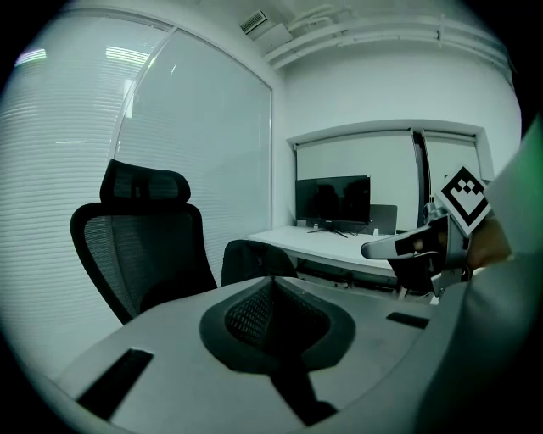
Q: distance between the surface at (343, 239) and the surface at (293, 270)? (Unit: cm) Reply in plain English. About 55.7 cm.
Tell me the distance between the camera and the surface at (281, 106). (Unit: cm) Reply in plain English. Looks like 133.2 cm.
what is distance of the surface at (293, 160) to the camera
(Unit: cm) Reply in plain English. The camera is 159.5 cm from the surface at (293, 160).
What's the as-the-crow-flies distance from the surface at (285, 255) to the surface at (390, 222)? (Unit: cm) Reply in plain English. About 98.3 cm, straight-line.
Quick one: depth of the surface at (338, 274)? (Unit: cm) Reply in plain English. Looks like 164.4 cm.
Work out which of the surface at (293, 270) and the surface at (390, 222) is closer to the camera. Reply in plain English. The surface at (293, 270) is closest.
